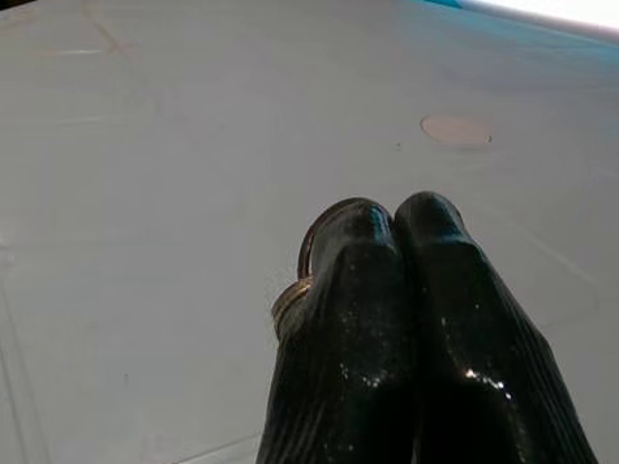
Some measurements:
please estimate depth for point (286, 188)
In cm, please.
27.2 centimeters
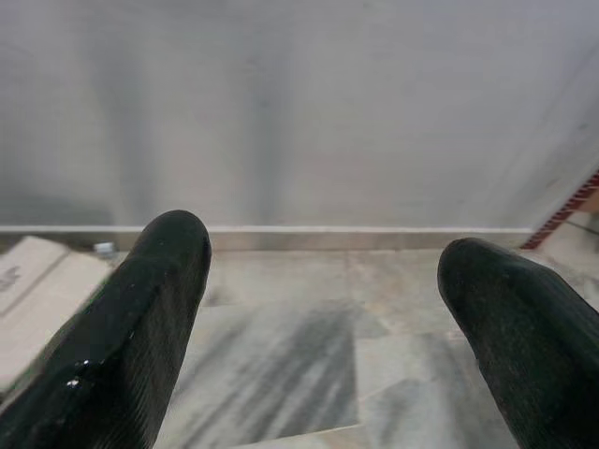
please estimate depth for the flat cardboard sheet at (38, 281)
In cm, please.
72.5 centimeters
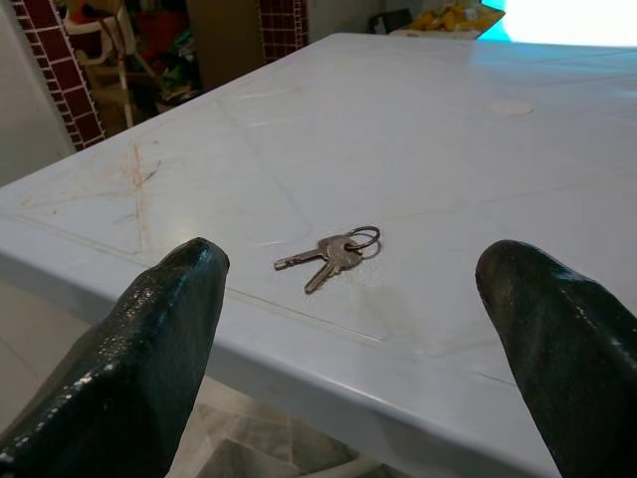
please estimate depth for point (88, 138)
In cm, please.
79.8 centimeters
